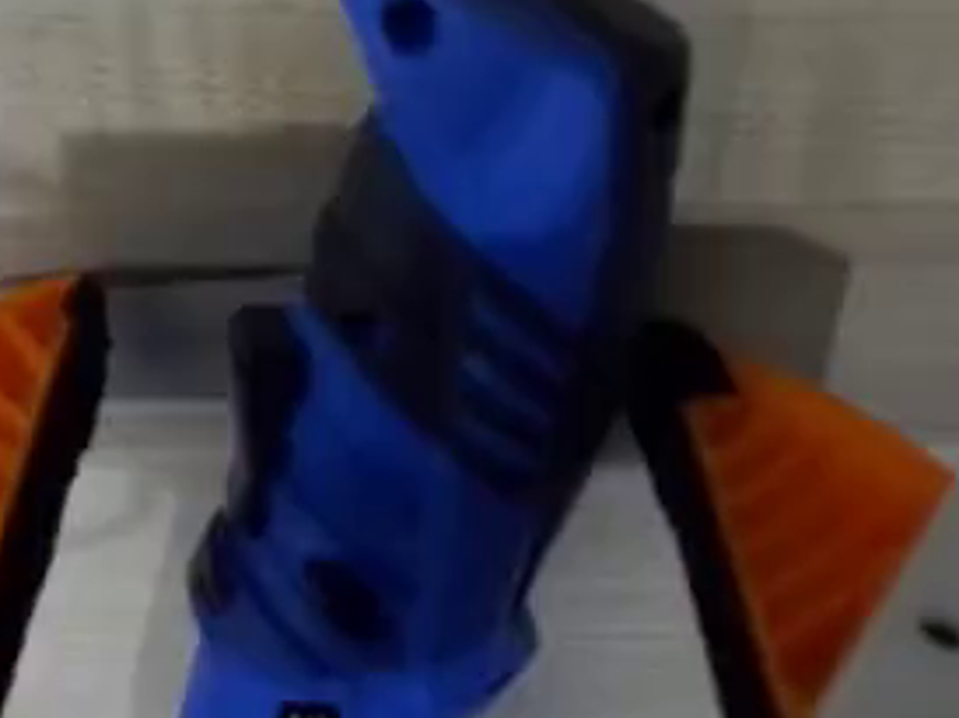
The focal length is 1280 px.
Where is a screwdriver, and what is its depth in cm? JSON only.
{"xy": [446, 369], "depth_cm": 16.2}
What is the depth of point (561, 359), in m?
0.162
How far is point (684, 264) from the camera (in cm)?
19.4
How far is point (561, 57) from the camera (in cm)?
14.2
